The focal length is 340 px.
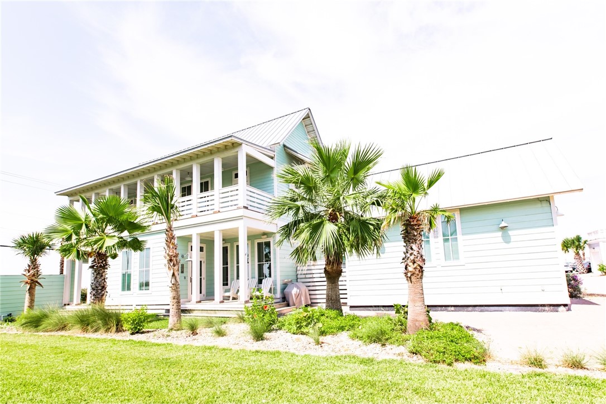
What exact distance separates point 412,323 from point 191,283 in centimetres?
1122

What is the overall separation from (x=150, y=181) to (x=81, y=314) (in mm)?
8095

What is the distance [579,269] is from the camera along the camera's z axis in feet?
118

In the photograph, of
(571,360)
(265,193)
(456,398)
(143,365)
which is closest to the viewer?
(456,398)

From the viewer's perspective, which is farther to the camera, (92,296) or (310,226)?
(92,296)

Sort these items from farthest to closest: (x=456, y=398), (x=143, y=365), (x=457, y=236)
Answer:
(x=457, y=236) > (x=143, y=365) > (x=456, y=398)

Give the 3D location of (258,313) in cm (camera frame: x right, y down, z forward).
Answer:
(-121, 300, 912)

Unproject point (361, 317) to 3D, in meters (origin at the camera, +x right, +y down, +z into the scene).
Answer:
(1.57, 3.10, 9.09)

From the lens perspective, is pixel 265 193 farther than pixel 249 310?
Yes

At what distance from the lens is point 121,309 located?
1137cm

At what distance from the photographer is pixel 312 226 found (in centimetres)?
902

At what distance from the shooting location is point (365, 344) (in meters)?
6.82

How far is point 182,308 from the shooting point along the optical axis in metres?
13.2

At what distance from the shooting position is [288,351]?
6.76 meters

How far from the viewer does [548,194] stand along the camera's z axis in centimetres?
1027

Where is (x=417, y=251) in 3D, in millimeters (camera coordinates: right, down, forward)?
(2435, 1060, 7219)

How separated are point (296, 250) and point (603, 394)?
668cm

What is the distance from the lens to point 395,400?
13.1ft

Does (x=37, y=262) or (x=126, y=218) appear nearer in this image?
(x=126, y=218)

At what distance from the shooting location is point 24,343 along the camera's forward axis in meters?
8.64

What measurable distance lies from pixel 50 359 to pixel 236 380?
14.4 ft

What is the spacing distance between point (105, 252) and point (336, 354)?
9545 mm

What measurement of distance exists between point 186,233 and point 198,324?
582cm
